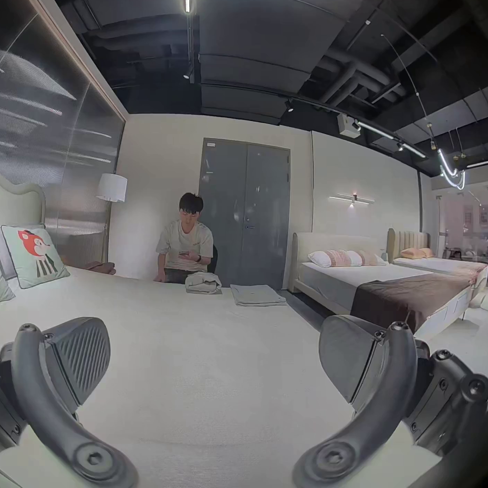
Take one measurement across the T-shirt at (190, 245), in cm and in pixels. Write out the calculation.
Physical size ≈ 48.7 cm
Endpoints: (158, 242), (212, 248)
Apparent size = √((212 - 158)² + (248 - 242)²) = 54 px
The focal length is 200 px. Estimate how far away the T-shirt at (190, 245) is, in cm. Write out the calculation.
Distance = focal length · physical size / apparent size = 200 · 48.7 / 54 = 180.4 cm
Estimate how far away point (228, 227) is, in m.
2.899
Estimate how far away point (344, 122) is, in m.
2.902
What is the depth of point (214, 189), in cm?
289.9
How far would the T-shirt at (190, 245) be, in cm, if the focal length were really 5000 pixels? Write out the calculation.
Distance = focal length · physical size / apparent size = 5000 · 48.7 / 54 = 4509.3 cm
